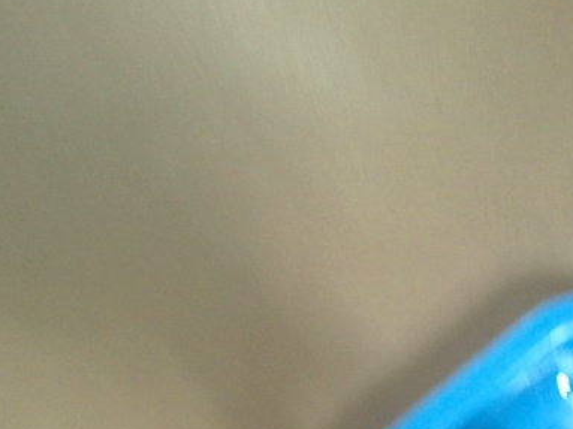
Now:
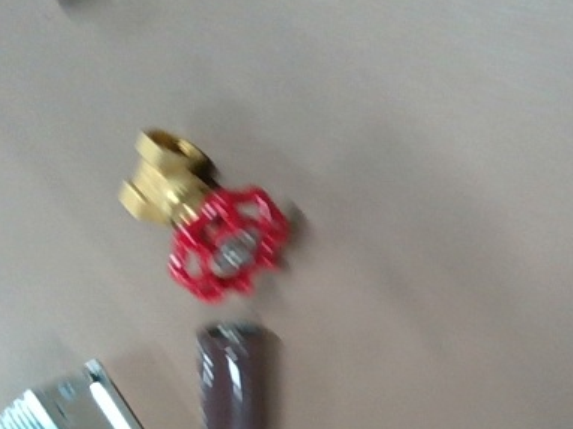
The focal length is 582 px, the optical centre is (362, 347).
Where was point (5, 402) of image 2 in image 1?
out of view
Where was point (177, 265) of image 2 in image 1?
out of view
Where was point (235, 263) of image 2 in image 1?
out of view
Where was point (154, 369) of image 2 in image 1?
out of view
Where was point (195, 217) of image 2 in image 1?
out of view
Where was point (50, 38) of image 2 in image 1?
out of view
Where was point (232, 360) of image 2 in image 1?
out of view
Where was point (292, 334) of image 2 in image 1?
out of view
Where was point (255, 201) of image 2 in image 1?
out of view
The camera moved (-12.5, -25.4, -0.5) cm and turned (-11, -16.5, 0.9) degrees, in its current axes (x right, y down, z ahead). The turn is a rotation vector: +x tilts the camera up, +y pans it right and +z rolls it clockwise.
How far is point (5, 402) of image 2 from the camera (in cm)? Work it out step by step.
In image 1: out of view, so can't triangulate
Depth by eye ≈ 36.1 cm
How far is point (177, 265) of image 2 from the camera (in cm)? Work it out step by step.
In image 1: out of view, so can't triangulate
Depth by eye ≈ 21.9 cm
